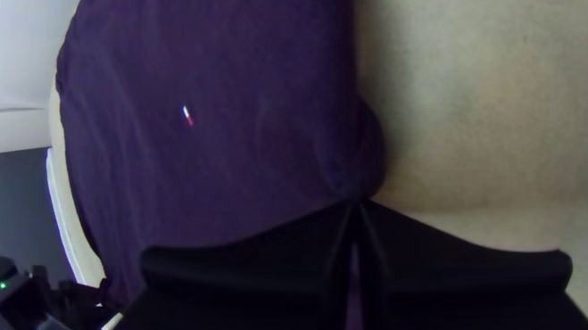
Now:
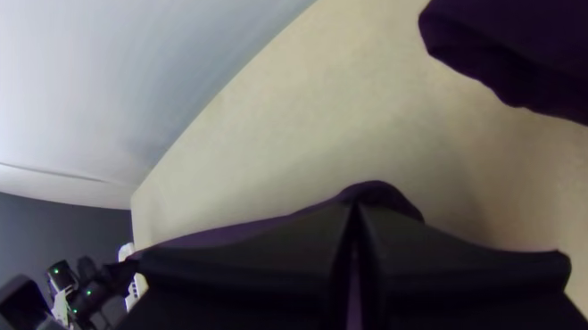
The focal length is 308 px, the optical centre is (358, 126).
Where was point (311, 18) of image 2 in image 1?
out of view
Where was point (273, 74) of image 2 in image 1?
out of view
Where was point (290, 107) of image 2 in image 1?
out of view
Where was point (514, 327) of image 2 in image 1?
on the gripper
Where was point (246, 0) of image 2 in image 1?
out of view
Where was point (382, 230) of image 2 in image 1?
on the gripper
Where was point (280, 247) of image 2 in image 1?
on the gripper
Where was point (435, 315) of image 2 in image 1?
on the gripper
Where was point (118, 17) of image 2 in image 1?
out of view
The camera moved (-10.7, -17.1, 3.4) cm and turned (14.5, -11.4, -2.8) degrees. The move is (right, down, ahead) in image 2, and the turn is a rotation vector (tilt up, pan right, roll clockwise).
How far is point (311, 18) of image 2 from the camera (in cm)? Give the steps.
In image 1: out of view, so can't triangulate
Depth ~ 26.7 cm
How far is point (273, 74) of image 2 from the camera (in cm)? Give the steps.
In image 1: out of view, so can't triangulate
Depth ~ 28.6 cm
